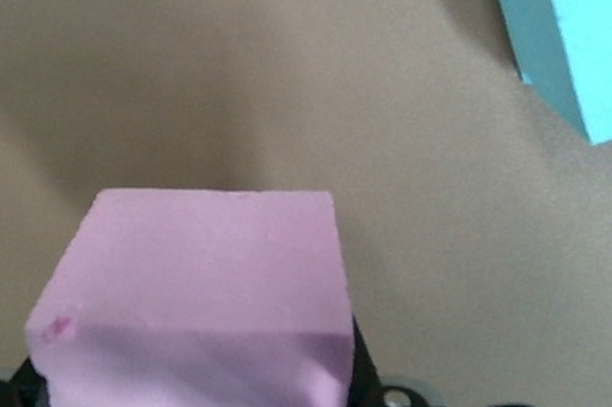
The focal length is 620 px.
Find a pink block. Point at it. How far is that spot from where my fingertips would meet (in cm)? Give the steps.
Where the fingertips would meet: at (209, 358), depth ≈ 16.4 cm
Pink block: at (191, 332), depth ≈ 11.6 cm
Ahead = object depth - fingertip depth = 11.6 - 16.4 = -4.8 cm
Right of the fingertips ≈ 0.0 cm
Down from the fingertips ≈ -2.3 cm
Total distance = sqrt(ahead^2 + right^2 + down^2) = sqrt((-4.8)^2 + 0.0^2 + (-2.3)^2) = 5.3 cm
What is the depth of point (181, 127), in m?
0.224
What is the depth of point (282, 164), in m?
0.224
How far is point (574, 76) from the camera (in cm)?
14.5
